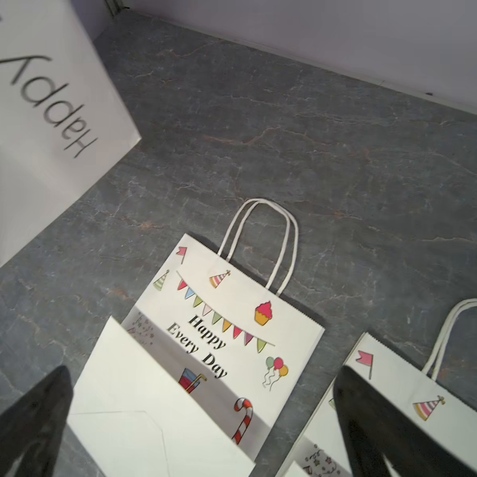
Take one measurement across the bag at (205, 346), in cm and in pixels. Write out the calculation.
Physical span ≈ 21.6 cm
Edges: (132, 308), (290, 391)
Span in the image = √((290 - 132)² + (391 - 308)²) = 178 px
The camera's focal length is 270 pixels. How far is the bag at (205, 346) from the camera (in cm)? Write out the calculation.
Distance = focal length · physical span / span in the image = 270 · 21.6 / 178 = 32.8 cm
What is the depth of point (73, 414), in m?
0.333
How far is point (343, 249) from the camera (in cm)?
33.1
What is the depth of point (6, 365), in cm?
38.7
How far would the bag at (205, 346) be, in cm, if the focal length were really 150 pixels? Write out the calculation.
Distance = focal length · physical span / span in the image = 150 · 21.6 / 178 = 18.2 cm
